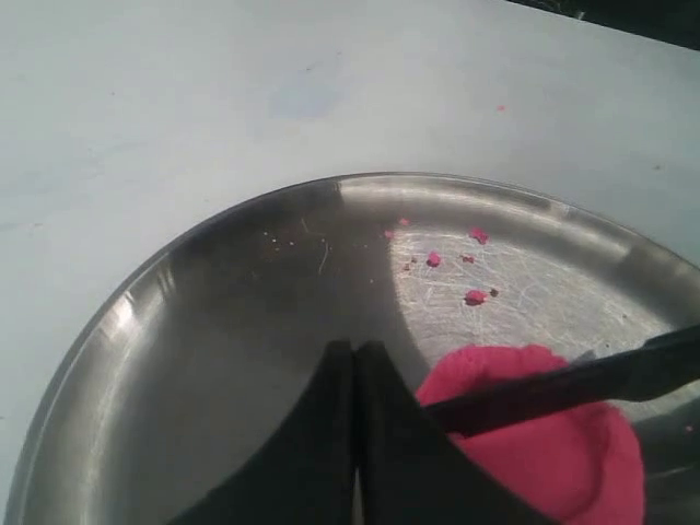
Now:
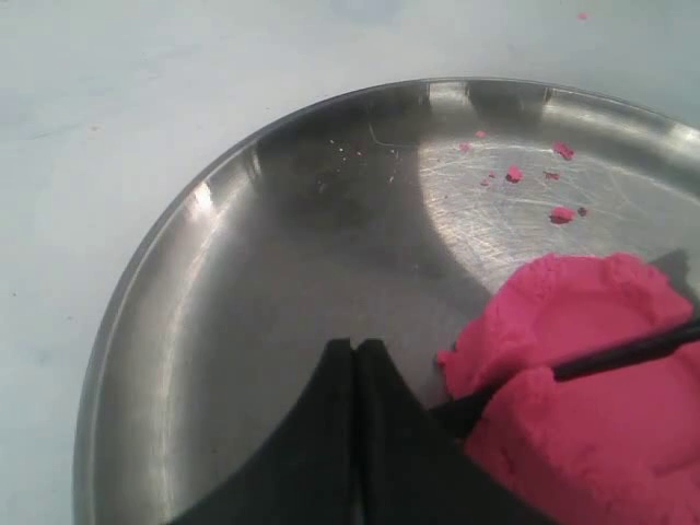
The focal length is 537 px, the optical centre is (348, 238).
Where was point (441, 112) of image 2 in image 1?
[367, 202]
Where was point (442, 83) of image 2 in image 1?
[367, 177]
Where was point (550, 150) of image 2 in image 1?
[467, 235]
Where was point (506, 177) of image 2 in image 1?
[427, 262]
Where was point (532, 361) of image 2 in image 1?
hidden
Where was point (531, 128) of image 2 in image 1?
[449, 215]
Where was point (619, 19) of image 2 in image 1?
[535, 109]
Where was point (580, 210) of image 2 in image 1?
[492, 292]
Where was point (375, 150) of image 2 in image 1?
[306, 240]
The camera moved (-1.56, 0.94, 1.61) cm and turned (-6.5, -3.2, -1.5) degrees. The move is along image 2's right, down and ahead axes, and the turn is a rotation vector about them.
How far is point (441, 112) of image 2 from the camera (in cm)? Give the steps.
Match in image 1: (367, 202)
Lens distortion: small
With the camera's turn undone = (367, 202) rotated by (6.5, 3.2, 1.5) degrees = (399, 141)
Parallax in x = 399 - 441 = -42 px
Pixels from centre = 399 - 348 = 51 px
Depth = (focal length × move right - pixels from centre × move ahead) / parallax = (537 × (-1.56) - 51 × 1.61) / (-42) = (-837.72 - 82.11) / (-42) = -919.83 / (-42) = 21.9 cm
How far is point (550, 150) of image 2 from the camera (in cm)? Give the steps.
Match in image 1: (467, 235)
Lens distortion: small
With the camera's turn undone = (467, 235) rotated by (6.5, 3.2, 1.5) degrees = (501, 177)
Parallax in x = 501 - 550 = -49 px
Pixels from centre = 501 - 348 = 153 px
Depth = (focal length × move right - pixels from centre × move ahead) / parallax = (537 × (-1.56) - 153 × 1.61) / (-49) = (-837.72 - 246.33) / (-49) = -1084.05 / (-49) = 22.1 cm
